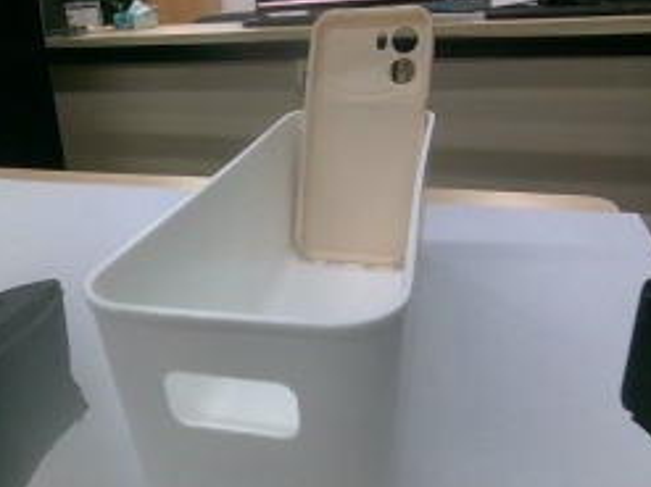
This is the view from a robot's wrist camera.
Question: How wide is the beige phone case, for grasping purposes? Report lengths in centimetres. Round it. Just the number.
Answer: 8

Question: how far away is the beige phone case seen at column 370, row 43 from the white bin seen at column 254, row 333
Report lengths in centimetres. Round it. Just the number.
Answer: 29

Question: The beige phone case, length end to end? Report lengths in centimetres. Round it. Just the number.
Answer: 17

